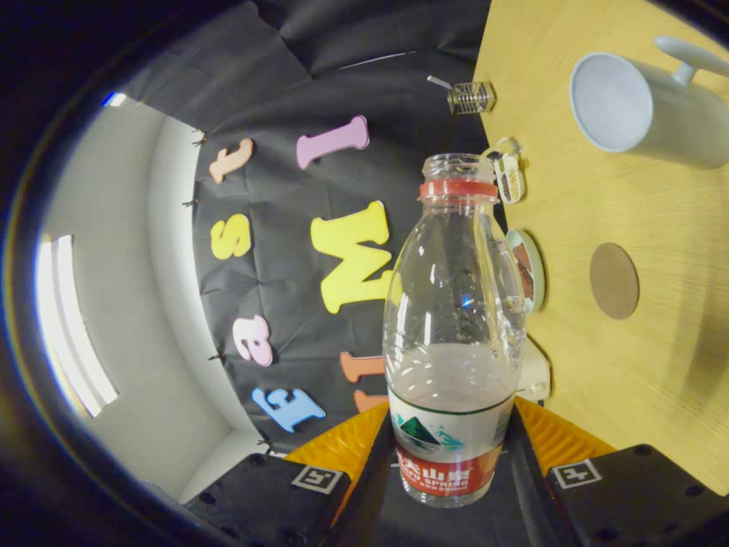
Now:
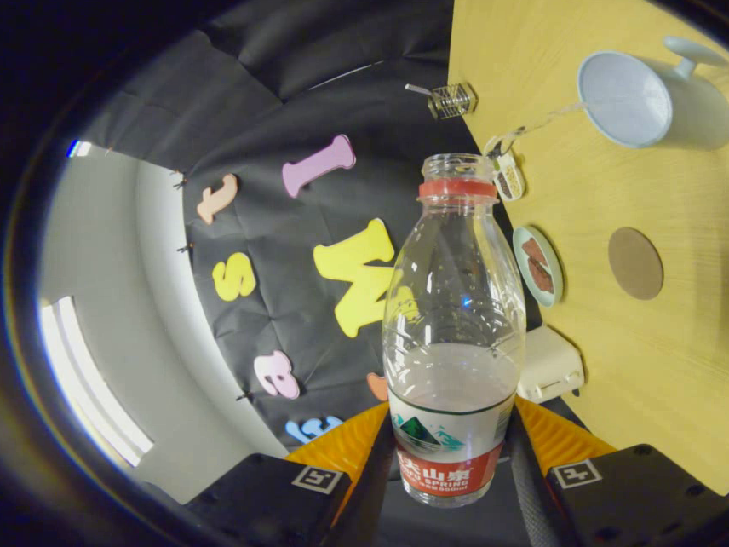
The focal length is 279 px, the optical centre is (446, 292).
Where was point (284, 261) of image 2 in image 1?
[281, 228]
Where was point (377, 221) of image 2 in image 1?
[378, 203]
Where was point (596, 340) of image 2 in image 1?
[567, 354]
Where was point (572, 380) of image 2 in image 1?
[537, 390]
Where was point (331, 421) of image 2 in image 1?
[298, 394]
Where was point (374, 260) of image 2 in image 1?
[368, 240]
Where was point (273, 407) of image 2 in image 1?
[244, 372]
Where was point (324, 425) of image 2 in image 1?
[289, 397]
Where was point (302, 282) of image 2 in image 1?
[295, 252]
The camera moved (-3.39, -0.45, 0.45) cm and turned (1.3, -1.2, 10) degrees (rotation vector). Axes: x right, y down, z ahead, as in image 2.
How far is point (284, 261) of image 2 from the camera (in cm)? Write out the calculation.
Same point in image 1: (281, 228)
Lens distortion: too large to triangulate
Estimated depth ~ 89.4 cm
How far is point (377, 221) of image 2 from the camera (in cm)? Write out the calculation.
Same point in image 1: (378, 203)
Lens distortion: too large to triangulate
Estimated depth ~ 81.4 cm
